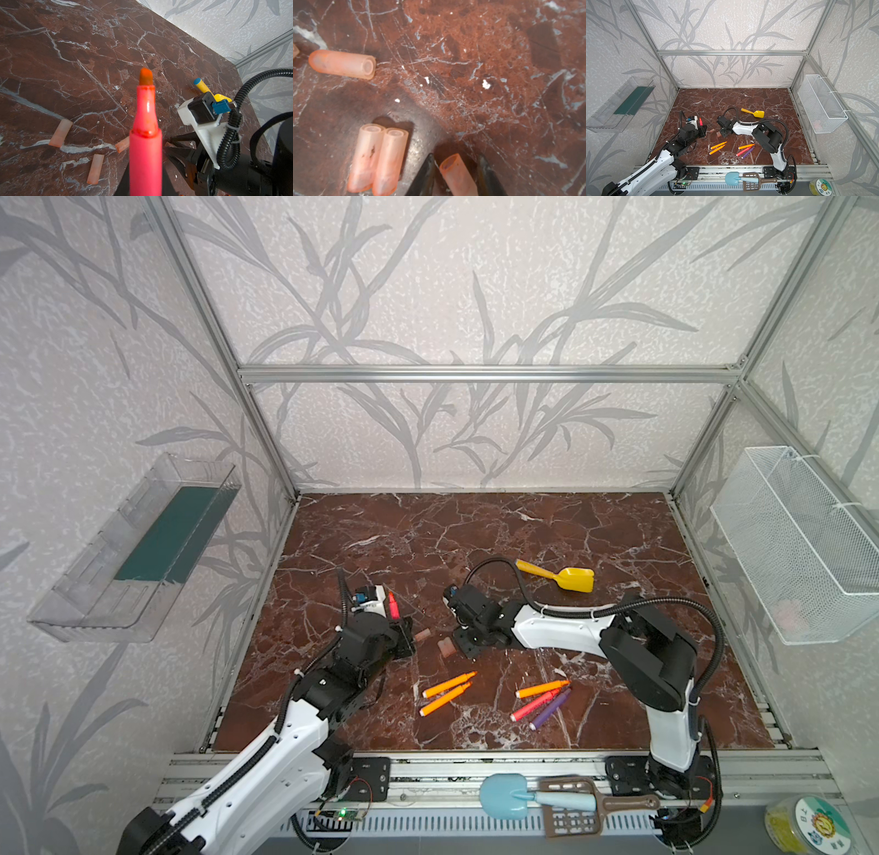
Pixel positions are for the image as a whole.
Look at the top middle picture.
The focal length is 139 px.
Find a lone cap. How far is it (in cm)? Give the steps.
Pixel: (342, 64)
Opposite edges: (340, 75), (343, 52)
Apparent size = sqrt((343 - 340)^2 + (75 - 52)^2) = 23 px
Actual size ≈ 1.5 cm
Depth = focal length * actual size / apparent size = 139 * 1.5 / 23 = 9.1 cm
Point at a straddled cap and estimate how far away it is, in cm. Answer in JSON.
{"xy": [459, 178], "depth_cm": 9.6}
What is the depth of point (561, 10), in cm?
10.0
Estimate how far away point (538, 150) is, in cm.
9.7
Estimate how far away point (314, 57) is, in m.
0.09
